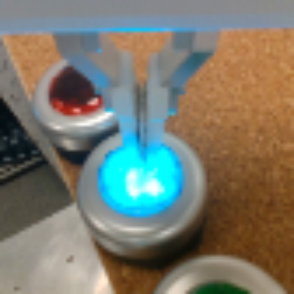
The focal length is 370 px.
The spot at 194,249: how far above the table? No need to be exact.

0 mm

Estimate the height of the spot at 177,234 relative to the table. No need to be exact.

32 mm

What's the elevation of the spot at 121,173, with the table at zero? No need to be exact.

58 mm

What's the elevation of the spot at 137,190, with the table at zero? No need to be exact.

55 mm

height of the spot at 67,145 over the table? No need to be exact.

23 mm

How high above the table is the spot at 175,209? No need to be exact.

39 mm

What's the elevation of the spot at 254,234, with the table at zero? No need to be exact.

0 mm

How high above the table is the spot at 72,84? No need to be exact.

41 mm

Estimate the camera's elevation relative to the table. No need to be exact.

201 mm

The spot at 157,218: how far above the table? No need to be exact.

40 mm

